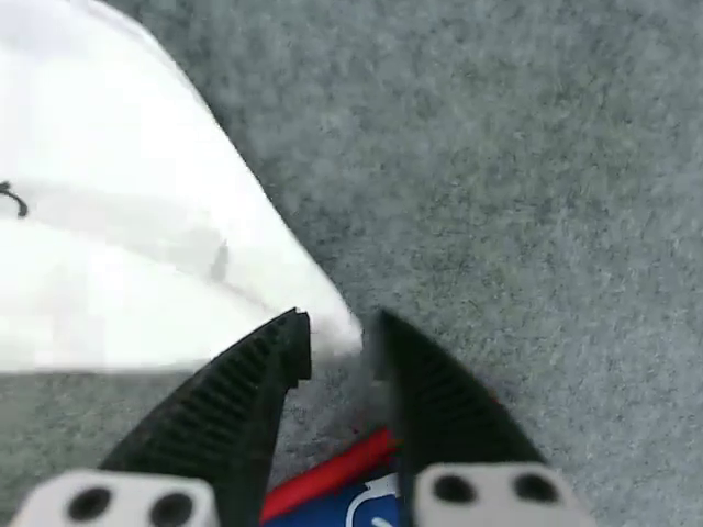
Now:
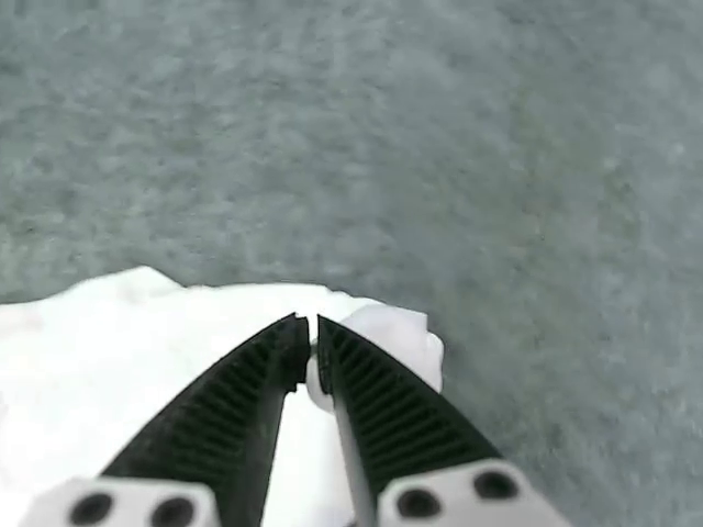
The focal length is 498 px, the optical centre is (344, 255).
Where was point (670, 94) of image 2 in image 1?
out of view
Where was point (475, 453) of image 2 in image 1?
on the gripper
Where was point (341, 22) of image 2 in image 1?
out of view
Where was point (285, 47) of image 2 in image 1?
out of view
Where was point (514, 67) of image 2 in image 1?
out of view
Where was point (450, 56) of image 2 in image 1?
out of view
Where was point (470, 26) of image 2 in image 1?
out of view
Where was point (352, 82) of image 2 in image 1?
out of view
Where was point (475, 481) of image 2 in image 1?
on the gripper
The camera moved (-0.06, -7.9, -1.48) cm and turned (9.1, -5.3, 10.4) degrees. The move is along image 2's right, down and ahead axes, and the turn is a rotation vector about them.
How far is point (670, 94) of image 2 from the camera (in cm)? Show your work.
In image 1: out of view, so can't triangulate
Estimated depth ≈ 20.4 cm
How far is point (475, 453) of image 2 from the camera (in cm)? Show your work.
In image 1: it moves with the camera, so can't triangulate
Estimated depth ≈ 8.5 cm
